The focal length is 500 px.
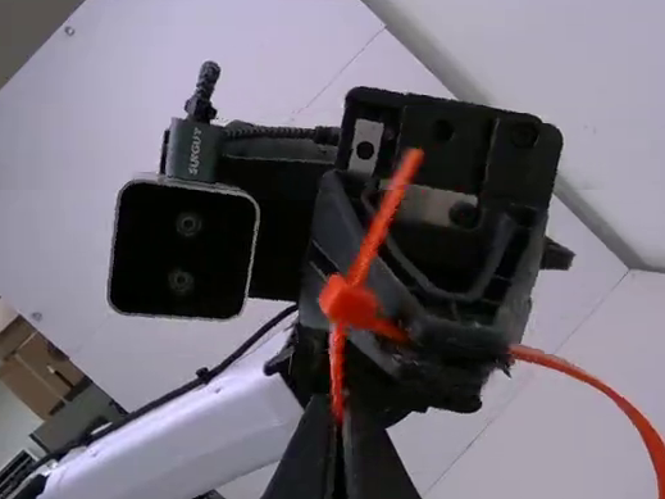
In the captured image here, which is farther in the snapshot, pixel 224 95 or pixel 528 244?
pixel 224 95

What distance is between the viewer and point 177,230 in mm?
153

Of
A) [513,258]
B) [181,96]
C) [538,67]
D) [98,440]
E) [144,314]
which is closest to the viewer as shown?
[513,258]

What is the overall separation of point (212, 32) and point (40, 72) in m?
0.29

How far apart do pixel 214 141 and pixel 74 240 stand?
31.10 inches

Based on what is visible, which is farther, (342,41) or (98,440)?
(342,41)

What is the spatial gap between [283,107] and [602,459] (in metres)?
0.69

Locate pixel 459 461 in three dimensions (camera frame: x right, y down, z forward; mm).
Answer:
(219, 364, 867)

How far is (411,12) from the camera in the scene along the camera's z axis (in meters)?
0.80

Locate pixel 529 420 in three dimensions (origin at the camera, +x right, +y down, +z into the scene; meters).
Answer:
(0.313, 0.270, 0.795)

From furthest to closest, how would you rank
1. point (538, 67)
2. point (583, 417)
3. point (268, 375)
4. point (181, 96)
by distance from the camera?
point (181, 96), point (583, 417), point (538, 67), point (268, 375)

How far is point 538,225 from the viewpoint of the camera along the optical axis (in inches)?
5.19

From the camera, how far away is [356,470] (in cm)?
6.6

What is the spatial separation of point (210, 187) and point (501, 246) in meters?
0.09

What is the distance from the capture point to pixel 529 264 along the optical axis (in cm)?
11.5

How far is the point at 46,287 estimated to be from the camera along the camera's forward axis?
0.85 metres

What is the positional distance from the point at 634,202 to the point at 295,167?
2.389 ft

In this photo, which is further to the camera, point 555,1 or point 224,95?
point 224,95

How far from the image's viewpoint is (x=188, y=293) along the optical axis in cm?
15.7

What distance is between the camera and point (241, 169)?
167 millimetres

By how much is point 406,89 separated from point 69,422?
1646mm

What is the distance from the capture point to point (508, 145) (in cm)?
14.5

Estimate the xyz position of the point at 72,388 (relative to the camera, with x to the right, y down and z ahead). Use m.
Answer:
(-1.436, 0.764, 2.801)
